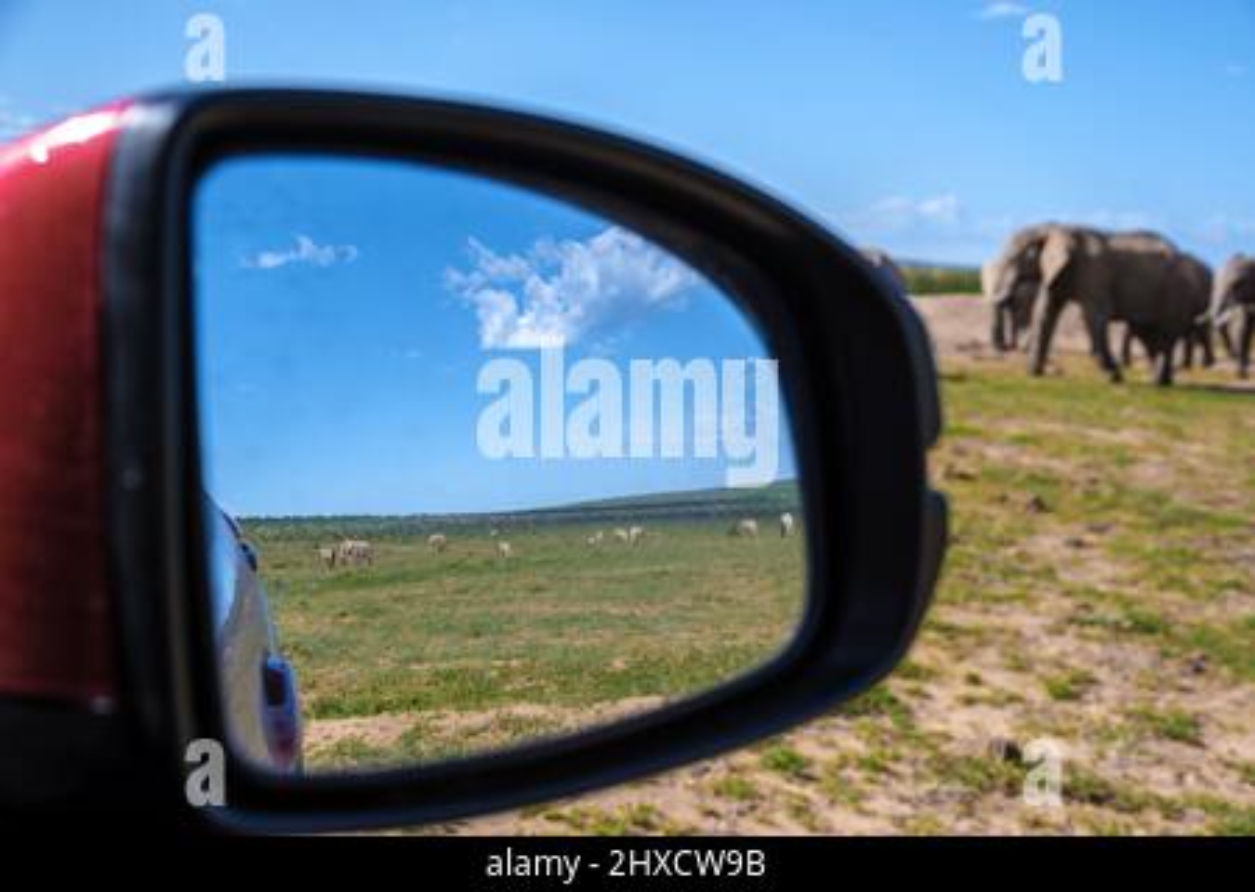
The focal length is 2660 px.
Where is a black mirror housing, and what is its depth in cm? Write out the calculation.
Pixel: (640, 190)
Endpoints: (112, 391), (941, 500)
Apparent span = sqrt((941 - 112)^2 + (500 - 391)^2) = 836 px
Physical span: about 23.0 cm
Depth = focal length * physical span / apparent span = 2660 * 23.0 / 836 = 73.2 cm
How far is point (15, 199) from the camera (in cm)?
71.0
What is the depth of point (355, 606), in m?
0.76
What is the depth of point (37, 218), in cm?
70.8
